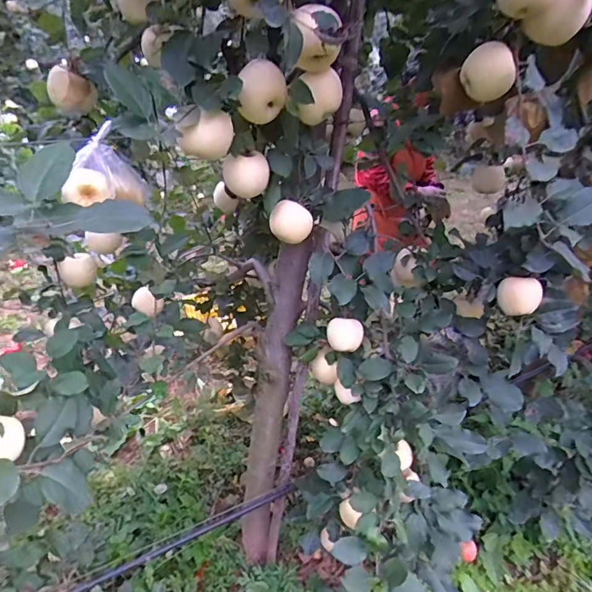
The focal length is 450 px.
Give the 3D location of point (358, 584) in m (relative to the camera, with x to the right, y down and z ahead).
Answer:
(0.115, 0.534, 0.832)

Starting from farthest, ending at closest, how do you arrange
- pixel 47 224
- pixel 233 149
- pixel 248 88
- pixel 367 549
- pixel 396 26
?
pixel 396 26, pixel 367 549, pixel 233 149, pixel 248 88, pixel 47 224

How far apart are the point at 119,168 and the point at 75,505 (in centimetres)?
53.7

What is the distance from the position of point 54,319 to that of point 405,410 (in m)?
0.823

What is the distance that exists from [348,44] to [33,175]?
566mm

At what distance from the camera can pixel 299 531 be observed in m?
1.455

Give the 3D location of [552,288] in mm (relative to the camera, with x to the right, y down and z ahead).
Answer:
(540, -16, 946)

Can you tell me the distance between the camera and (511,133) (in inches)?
24.01

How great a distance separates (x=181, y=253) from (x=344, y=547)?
920mm

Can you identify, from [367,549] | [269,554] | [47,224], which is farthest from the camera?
[269,554]

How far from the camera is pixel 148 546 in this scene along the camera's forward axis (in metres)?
1.395

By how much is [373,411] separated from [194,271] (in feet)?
2.138

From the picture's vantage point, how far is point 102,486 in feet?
5.300

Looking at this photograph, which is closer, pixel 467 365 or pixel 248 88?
pixel 248 88

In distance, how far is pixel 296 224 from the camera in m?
0.833

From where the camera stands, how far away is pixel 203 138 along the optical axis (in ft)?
2.110

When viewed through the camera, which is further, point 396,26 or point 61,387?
point 396,26

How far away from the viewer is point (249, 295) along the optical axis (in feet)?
5.055

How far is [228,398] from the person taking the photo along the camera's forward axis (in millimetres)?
1955

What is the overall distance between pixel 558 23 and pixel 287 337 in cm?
75.0

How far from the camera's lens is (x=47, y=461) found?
73.3 cm

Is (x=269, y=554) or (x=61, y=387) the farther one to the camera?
(x=269, y=554)

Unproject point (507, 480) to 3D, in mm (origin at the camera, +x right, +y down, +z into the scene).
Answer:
(703, 613, 1495)
